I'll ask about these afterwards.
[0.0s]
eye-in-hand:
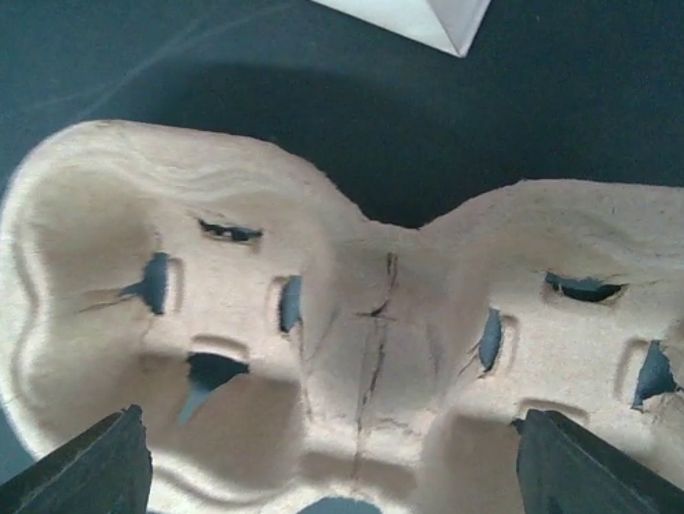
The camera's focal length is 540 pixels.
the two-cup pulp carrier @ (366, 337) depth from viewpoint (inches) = 5.0
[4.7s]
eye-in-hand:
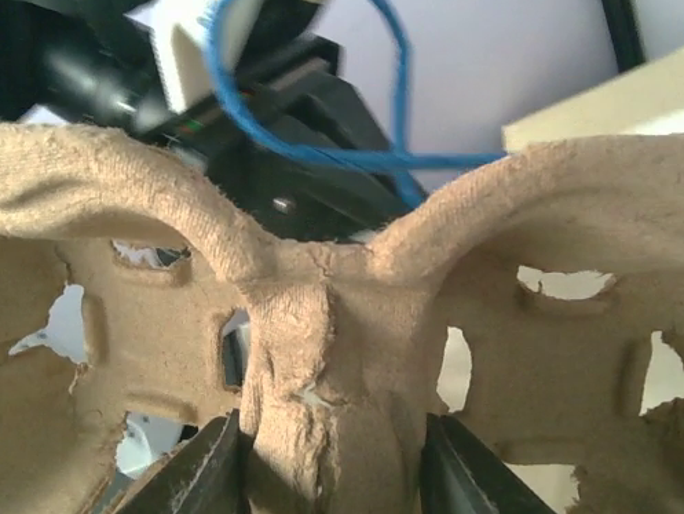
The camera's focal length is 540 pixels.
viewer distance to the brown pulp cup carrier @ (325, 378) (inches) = 3.1
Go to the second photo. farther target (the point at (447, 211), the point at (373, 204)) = point at (373, 204)
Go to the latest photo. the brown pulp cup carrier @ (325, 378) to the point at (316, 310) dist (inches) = 0.4
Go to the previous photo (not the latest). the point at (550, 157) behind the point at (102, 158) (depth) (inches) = 0.9
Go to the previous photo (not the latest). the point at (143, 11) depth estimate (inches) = 6.7
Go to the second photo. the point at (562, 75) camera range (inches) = 32.3
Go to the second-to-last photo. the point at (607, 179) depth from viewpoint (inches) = 6.1
